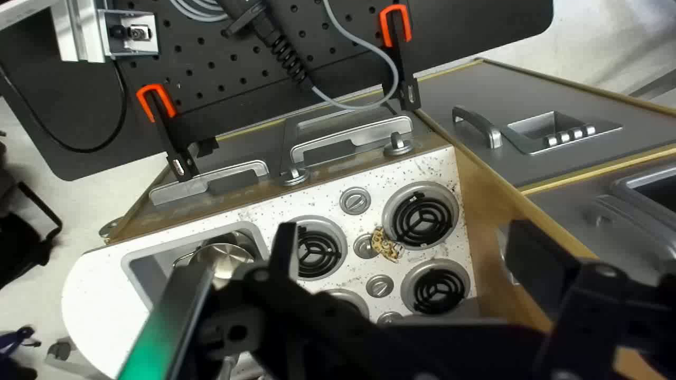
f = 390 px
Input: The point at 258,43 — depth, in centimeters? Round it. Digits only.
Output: 40
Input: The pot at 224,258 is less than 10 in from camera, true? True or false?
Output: False.
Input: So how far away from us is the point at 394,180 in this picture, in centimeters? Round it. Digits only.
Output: 66
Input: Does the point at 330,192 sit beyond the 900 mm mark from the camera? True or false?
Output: False.
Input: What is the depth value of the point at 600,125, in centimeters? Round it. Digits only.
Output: 53
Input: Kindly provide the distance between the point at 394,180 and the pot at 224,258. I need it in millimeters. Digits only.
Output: 333
